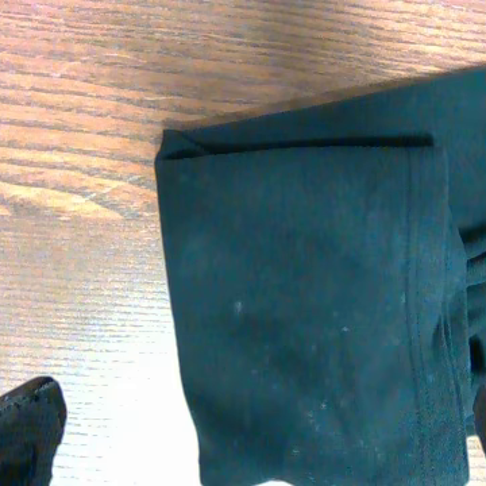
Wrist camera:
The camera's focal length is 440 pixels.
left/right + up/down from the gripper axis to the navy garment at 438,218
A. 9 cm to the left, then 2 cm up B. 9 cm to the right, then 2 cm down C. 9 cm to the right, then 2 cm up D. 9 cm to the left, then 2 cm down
B
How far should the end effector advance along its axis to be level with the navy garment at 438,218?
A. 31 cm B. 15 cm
B
